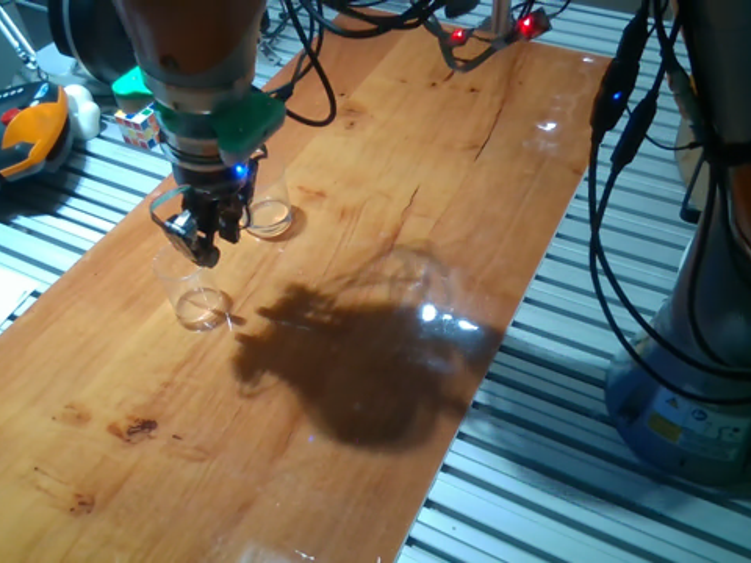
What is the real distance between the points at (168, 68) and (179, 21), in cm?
5.7
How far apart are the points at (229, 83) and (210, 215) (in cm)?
19.4
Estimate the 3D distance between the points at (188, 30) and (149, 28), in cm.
3.1
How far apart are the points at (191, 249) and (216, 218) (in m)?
0.043
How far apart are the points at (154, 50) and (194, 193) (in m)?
0.184
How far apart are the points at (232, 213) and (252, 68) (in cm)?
23.2
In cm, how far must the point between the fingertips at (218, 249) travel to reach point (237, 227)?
3.6
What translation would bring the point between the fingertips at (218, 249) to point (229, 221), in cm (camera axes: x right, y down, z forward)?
1.6, -3.3, -1.3
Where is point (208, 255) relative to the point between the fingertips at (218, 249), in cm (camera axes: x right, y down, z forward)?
-0.1, 0.9, -3.9
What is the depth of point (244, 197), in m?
0.836
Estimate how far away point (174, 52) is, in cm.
56.5
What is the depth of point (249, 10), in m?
0.561
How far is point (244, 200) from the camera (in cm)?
83.8
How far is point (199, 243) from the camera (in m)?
0.798
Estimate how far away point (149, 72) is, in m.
0.601
